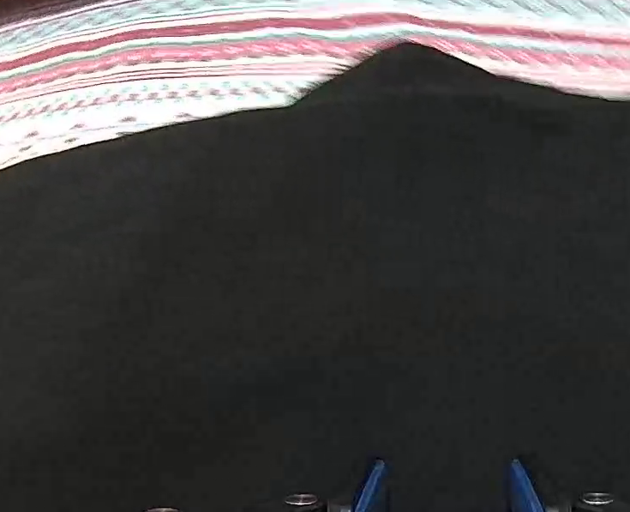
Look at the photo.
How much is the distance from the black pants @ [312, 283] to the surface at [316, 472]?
Approx. 6.8 centimeters.
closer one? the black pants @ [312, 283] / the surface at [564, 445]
The surface at [564, 445].
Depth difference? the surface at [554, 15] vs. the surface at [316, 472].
Approx. 18.3 centimeters.
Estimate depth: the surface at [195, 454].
Approx. 17.4 centimeters.
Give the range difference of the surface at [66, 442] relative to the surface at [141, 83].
Approx. -14.8 centimeters.
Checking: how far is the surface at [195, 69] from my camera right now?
Approx. 33.6 centimeters.
